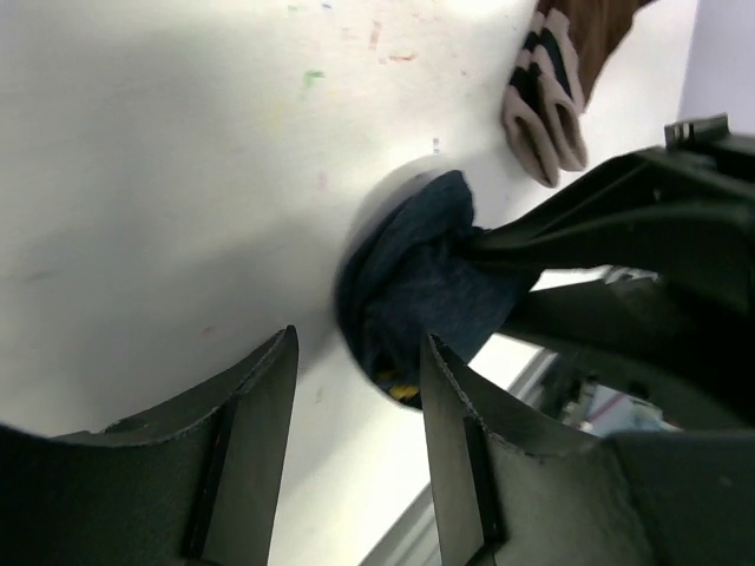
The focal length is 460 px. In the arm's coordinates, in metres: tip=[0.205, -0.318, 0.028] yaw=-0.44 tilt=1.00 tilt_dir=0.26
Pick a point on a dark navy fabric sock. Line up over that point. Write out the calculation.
Dark navy fabric sock: at (405, 288)
Spot straight below the gripper: (316, 325)
Gap right in the picture ≈ 0.021 m
Gap up in the picture ≈ 0.013 m
Picture right, in the arm's axes = (cos(yaw), sin(yaw)) = (cos(-0.44), sin(-0.44)) = (0.905, -0.426)
Picture up, in the arm's axes = (-sin(yaw), cos(yaw)) = (0.426, 0.905)
Move = gap right * picture right + gap up * picture up = 0.021 * (0.905, -0.426) + 0.013 * (0.426, 0.905) = (0.025, 0.003) m
Goal = tip + move = (0.205, -0.318) + (0.025, 0.003) = (0.230, -0.315) m
Distance to move = sqrt(0.025^2 + 0.003^2) = 0.025 m
Lined up to begin with (within 0.02 m)? 0.025 >= 0.02, so no
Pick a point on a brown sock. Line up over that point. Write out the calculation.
Brown sock: at (527, 138)
Spot straight below the gripper: (316, 325)
Gap right in the picture ≈ 0.134 m
Gap up in the picture ≈ 0.064 m
Picture right, in the arm's axes = (cos(yaw), sin(yaw)) = (cos(-0.44), sin(-0.44)) = (0.905, -0.426)
Picture up, in the arm's axes = (-sin(yaw), cos(yaw)) = (0.426, 0.905)
Move = gap right * picture right + gap up * picture up = 0.134 * (0.905, -0.426) + 0.064 * (0.426, 0.905) = (0.149, 0.001) m
Goal = tip + move = (0.205, -0.318) + (0.149, 0.001) = (0.354, -0.317) m
Distance to move = sqrt(0.149^2 + 0.001^2) = 0.149 m
Lined up to begin with (within 0.02 m)? 0.149 >= 0.02, so no
